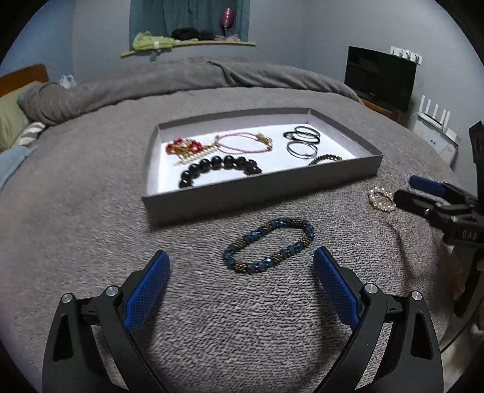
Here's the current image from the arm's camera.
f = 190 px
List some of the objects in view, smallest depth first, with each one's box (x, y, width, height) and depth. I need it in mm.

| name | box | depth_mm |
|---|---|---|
| blue beaded bracelet | [222, 218, 93, 56] | 120 |
| gray shallow box | [142, 108, 241, 118] | 156 |
| pearl bracelet | [368, 187, 28, 25] | 164 |
| black beaded bracelet | [179, 155, 83, 33] | 207 |
| black beaded bracelet | [308, 154, 35, 12] | 239 |
| pink cord bracelet | [214, 132, 59, 22] | 271 |
| gray blanket | [20, 57, 340, 68] | 644 |

